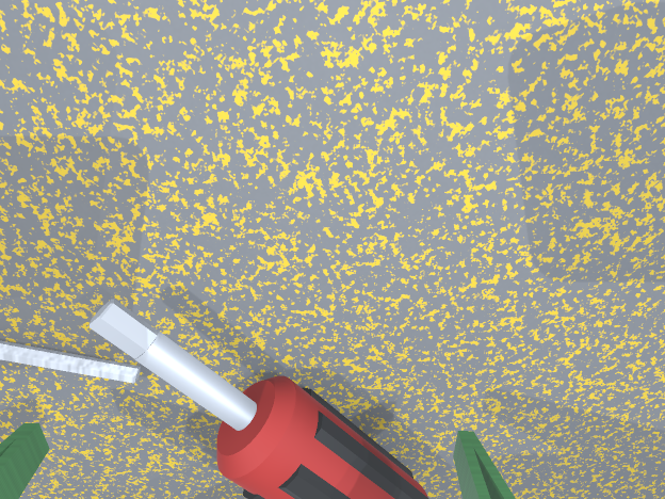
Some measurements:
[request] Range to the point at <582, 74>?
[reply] 7.1 cm.
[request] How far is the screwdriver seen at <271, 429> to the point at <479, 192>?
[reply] 5.9 cm.
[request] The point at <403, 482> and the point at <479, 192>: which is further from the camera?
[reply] The point at <403, 482>.
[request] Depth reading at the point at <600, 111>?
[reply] 7.4 cm.
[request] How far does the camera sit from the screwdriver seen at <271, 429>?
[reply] 8.6 cm.
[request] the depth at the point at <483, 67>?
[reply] 7.1 cm.
